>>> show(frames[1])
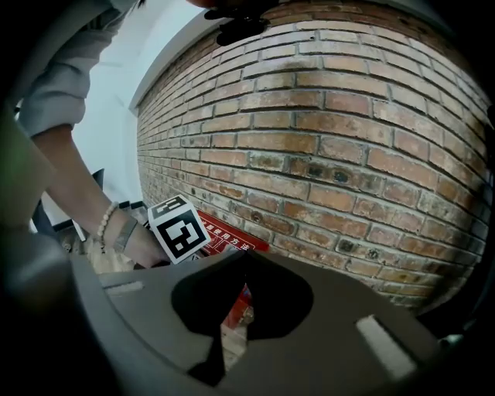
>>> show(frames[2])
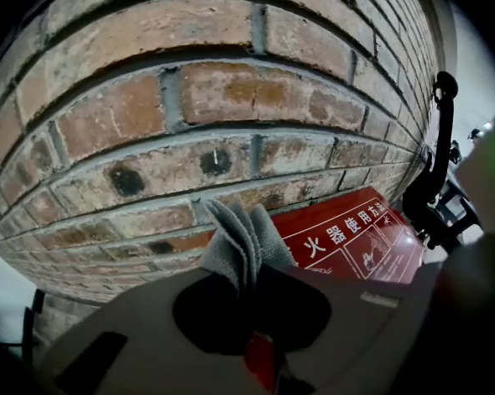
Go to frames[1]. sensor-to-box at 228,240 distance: 0.365 m.
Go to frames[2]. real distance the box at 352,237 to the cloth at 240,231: 0.154 m.
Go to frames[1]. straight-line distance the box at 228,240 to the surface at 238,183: 0.191 m.
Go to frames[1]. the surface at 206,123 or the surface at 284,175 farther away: The surface at 206,123.
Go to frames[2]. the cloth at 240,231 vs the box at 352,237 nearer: The cloth.
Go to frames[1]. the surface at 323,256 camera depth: 0.289 m.
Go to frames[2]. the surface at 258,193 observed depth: 0.155 m.
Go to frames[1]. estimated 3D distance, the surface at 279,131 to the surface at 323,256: 0.379 m.
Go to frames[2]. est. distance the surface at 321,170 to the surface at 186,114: 0.181 m.
